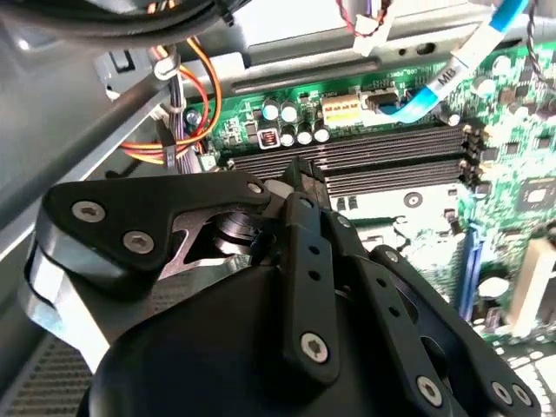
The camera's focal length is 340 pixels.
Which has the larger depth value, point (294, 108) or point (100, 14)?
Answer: point (294, 108)
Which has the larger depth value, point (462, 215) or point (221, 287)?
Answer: point (462, 215)
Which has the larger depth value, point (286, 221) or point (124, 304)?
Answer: point (286, 221)
